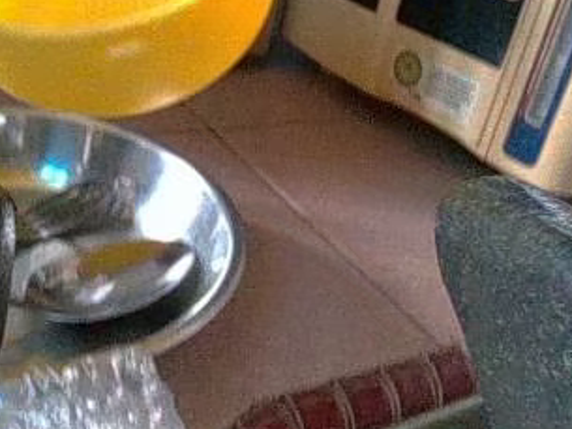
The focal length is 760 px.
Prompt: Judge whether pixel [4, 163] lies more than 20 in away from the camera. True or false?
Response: false

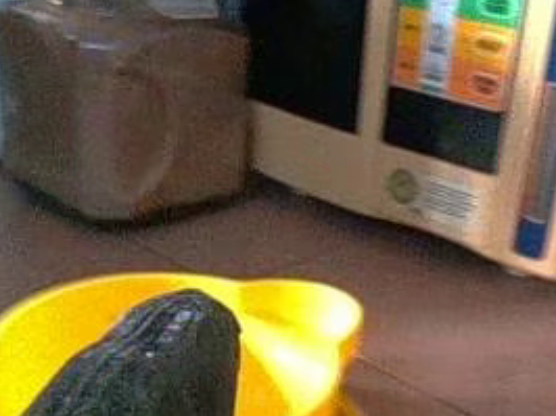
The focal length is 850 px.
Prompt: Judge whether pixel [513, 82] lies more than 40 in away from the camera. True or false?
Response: false

